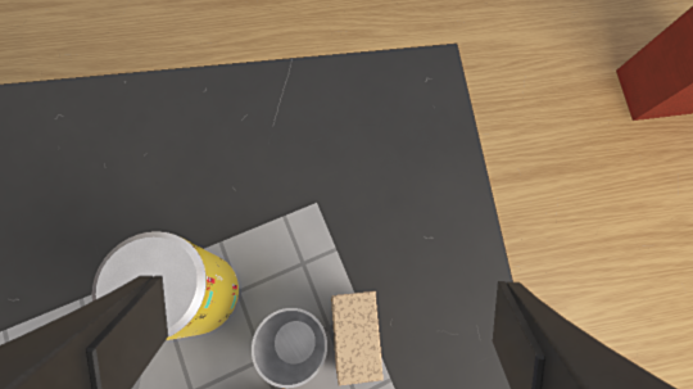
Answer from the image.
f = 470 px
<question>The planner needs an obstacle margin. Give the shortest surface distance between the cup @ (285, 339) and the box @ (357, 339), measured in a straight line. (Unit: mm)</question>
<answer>5 mm.</answer>
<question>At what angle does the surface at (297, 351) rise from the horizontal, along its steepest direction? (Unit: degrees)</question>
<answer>0 degrees.</answer>
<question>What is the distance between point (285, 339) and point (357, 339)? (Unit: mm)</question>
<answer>109 mm.</answer>
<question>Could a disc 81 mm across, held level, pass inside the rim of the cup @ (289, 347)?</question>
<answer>No.</answer>
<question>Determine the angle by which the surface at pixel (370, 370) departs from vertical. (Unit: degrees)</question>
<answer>90 degrees.</answer>
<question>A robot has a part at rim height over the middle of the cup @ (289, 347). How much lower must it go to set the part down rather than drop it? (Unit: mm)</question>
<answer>57 mm.</answer>
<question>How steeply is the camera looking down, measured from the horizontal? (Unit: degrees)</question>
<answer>76 degrees.</answer>
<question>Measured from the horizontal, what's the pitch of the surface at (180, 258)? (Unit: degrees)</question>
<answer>0 degrees.</answer>
